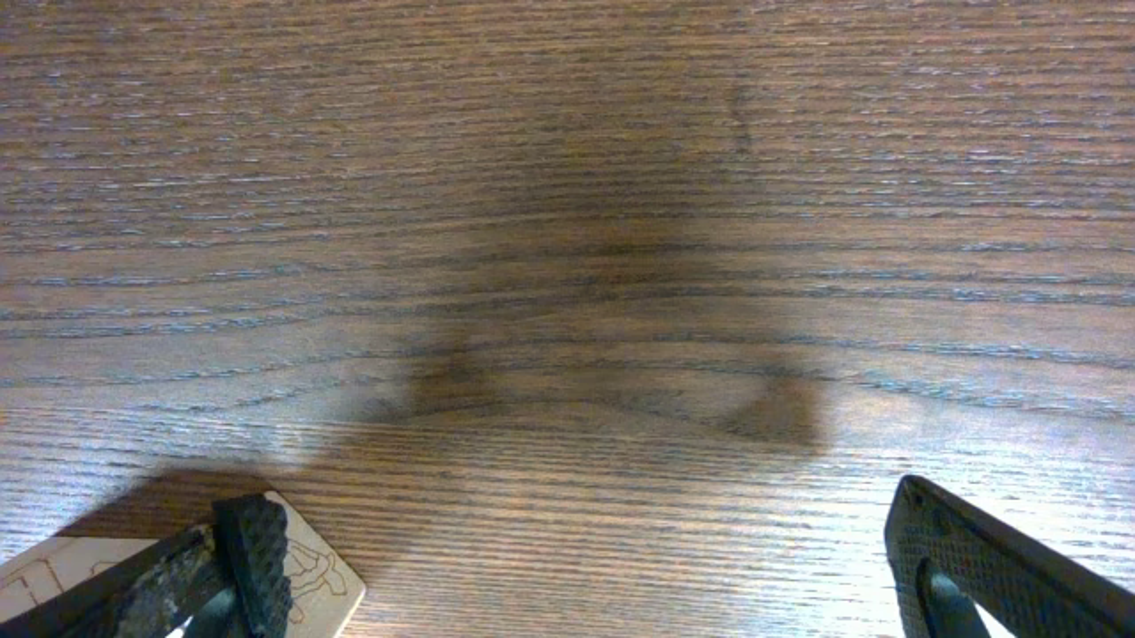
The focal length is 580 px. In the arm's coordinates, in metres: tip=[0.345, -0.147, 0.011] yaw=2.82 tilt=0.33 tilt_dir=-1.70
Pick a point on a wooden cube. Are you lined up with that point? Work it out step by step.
Wooden cube: pixel (318, 576)
Spot straight below the gripper: (570, 476)
Offset right in the picture ~ -0.052 m
Offset up in the picture ~ -0.022 m
Picture right, in the arm's axes = (cos(yaw), sin(yaw)) = (cos(2.82), sin(2.82)) = (-0.949, 0.316)
Picture up, in the arm's axes = (-sin(yaw), cos(yaw)) = (-0.316, -0.949)
Move = offset right * picture right + offset up * picture up = -0.052 * (-0.949, 0.316) + (-0.022) * (-0.316, -0.949) = (0.056, 0.004) m
New position = tip + move = (0.345, -0.147) + (0.056, 0.004) = (0.401, -0.143) m
Length of the move = sqrt(0.056**2 + 0.004**2) = 0.056 m
Lined up (within 0.02 m)? 0.056 >= 0.02, so no
